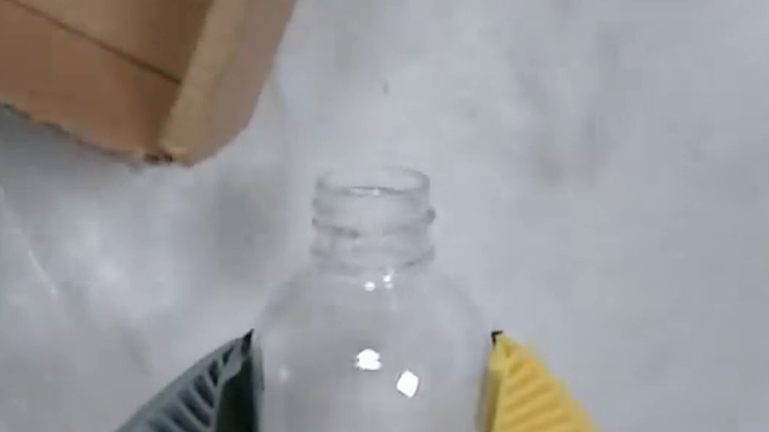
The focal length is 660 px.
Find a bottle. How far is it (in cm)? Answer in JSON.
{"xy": [373, 349], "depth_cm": 11.4}
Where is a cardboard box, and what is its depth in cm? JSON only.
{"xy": [123, 21], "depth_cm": 14.1}
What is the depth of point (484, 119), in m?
0.149
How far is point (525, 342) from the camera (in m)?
0.164
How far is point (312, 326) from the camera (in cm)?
11.7
